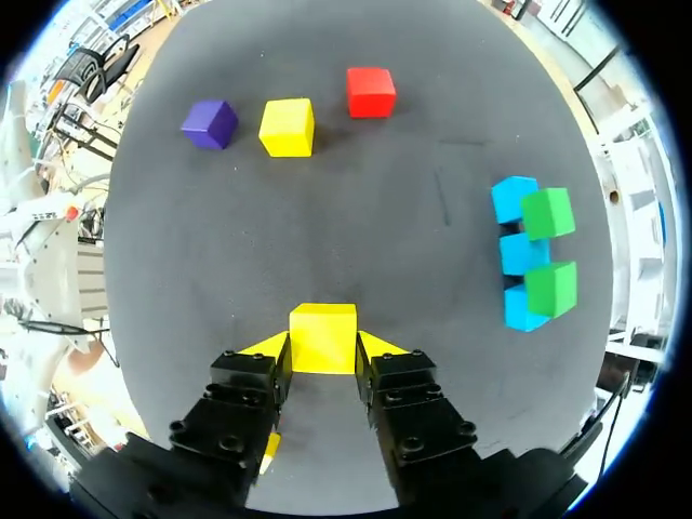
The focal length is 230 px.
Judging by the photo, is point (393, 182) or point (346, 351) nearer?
point (346, 351)

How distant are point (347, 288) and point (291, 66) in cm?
20.4

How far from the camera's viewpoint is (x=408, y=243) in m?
0.14

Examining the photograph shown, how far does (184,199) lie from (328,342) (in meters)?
0.15

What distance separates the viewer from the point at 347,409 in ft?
0.46

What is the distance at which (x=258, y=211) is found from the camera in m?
0.15

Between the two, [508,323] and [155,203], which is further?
[155,203]

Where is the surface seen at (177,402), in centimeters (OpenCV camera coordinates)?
(-14.5, 14.2, 14.3)

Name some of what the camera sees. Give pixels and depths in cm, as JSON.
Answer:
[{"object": "purple cube", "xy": [209, 123], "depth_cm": 12.6}, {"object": "red cube", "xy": [372, 93], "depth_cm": 12.5}, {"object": "yellow cube", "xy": [321, 337], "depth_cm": 10.2}]

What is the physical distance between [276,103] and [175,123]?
0.419ft

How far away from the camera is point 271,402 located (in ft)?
0.22

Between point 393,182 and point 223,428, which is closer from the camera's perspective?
point 223,428

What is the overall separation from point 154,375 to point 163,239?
0.439 feet

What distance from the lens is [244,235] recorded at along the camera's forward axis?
15.0cm

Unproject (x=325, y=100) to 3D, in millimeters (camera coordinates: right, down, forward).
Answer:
(-4, -123, 155)

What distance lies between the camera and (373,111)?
0.478ft

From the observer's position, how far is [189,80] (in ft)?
0.55

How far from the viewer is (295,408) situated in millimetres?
140
